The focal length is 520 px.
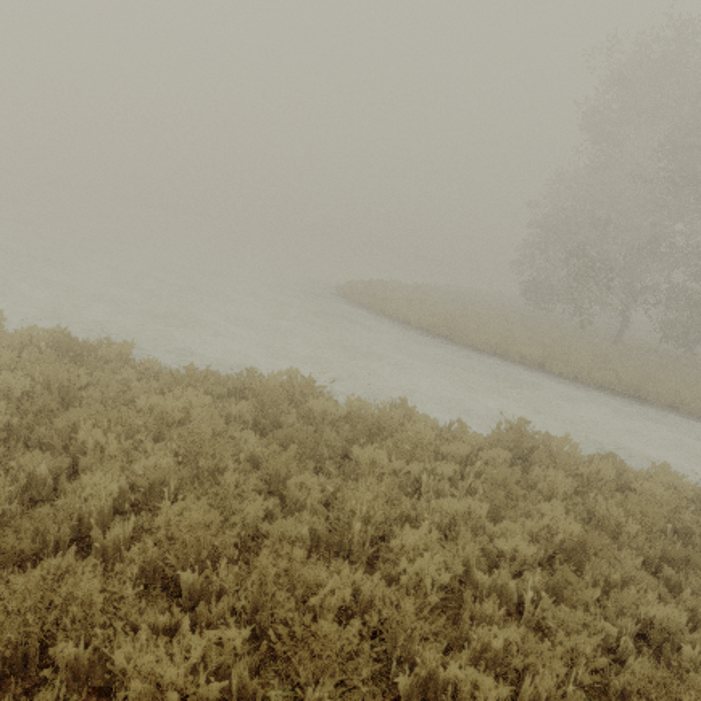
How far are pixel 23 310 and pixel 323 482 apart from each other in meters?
9.77

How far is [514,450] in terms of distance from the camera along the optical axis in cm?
910

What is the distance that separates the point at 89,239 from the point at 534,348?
22.8 meters

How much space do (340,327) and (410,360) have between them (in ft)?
11.4

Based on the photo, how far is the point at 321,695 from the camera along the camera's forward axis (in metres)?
3.43

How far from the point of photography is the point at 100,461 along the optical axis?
5.61m

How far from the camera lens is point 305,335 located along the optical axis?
53.4 feet

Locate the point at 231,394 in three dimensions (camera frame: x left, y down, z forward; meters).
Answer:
(2.04, 0.76, 8.88)

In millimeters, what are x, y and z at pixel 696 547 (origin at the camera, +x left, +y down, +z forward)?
(-4666, 2655, 6767)

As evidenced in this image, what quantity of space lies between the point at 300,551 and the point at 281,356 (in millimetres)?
9329

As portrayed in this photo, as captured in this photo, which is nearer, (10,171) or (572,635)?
(572,635)

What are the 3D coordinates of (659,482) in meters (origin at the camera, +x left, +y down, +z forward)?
(-5.10, 2.19, 8.32)

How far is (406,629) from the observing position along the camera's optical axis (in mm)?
4141

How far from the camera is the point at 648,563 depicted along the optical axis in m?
6.18

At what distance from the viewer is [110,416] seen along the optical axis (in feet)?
19.7

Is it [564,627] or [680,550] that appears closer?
[564,627]

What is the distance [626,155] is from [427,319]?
1629cm

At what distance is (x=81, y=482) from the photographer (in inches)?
203

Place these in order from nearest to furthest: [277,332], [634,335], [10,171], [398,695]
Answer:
[398,695] → [277,332] → [634,335] → [10,171]

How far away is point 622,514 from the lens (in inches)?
251

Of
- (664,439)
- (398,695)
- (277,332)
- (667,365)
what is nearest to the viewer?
(398,695)
